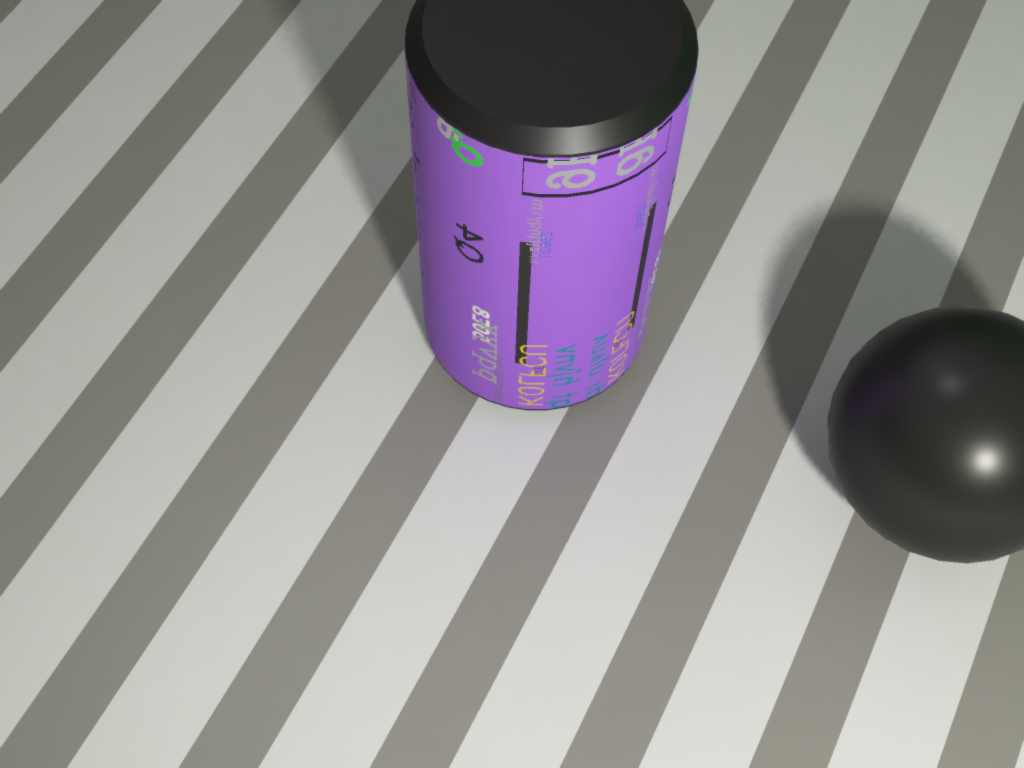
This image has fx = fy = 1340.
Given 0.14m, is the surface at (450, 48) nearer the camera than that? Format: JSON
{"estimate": false}
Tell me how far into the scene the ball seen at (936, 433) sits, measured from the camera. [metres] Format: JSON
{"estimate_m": 0.320}
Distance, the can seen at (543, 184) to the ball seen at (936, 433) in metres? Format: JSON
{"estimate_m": 0.113}
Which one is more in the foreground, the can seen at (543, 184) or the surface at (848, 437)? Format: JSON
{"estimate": "can seen at (543, 184)"}
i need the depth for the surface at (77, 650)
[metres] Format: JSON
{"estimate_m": 0.351}
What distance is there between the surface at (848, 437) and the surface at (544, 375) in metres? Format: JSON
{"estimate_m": 0.083}
